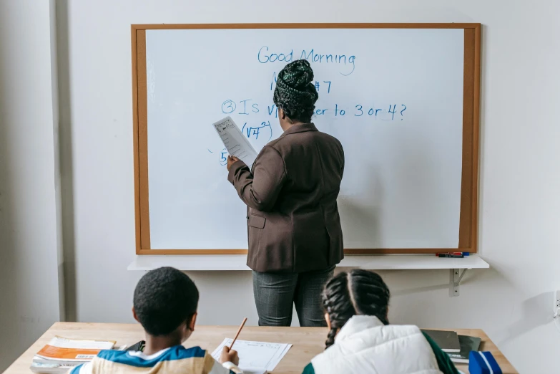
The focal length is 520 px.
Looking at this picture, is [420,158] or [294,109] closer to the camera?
[294,109]

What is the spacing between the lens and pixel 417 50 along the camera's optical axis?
2.43m

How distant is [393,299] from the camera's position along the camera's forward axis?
2.60 meters

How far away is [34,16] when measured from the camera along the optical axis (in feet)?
7.89

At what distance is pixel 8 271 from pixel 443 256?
2122 millimetres

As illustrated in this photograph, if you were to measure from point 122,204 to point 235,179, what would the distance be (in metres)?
0.80

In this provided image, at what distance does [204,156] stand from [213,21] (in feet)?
2.10

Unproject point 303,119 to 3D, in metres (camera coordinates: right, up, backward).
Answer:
(0.09, 0.26, -1.98)

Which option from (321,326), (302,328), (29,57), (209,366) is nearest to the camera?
(209,366)

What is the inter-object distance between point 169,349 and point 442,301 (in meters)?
1.77

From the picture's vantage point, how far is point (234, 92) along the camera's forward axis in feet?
8.07

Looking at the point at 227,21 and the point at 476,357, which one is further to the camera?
the point at 227,21

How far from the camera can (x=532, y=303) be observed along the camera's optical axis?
258 centimetres

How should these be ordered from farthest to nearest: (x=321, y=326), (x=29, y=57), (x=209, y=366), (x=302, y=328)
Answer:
(x=29, y=57) → (x=321, y=326) → (x=302, y=328) → (x=209, y=366)

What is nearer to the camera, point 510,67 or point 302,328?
point 302,328

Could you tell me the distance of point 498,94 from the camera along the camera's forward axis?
8.07 ft

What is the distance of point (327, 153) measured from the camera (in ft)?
6.40

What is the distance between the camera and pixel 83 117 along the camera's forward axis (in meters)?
2.51

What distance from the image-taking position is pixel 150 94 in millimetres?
2477

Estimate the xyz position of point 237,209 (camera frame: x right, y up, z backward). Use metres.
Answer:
(-0.21, -0.11, -2.53)

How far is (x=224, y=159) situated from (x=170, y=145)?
271mm

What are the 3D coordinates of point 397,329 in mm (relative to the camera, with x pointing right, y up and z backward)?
(250, -305, -1107)

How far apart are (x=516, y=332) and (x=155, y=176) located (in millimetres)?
1955
